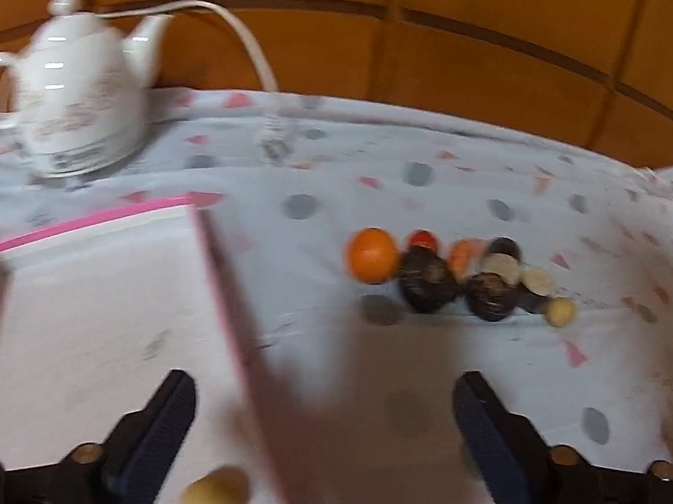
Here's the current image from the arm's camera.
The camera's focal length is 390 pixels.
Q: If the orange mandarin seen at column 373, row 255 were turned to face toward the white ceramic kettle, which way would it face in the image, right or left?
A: Left
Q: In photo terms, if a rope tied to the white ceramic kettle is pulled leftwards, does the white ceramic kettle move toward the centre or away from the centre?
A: Away from the centre
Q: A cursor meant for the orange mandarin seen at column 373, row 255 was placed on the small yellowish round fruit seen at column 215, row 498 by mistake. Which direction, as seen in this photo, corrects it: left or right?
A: Right
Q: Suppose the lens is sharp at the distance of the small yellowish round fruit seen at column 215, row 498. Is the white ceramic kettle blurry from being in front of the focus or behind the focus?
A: Behind the focus
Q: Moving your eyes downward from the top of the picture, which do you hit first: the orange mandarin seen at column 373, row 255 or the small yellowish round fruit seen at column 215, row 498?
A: The orange mandarin
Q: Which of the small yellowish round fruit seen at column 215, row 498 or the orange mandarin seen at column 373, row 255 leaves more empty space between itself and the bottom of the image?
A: The orange mandarin
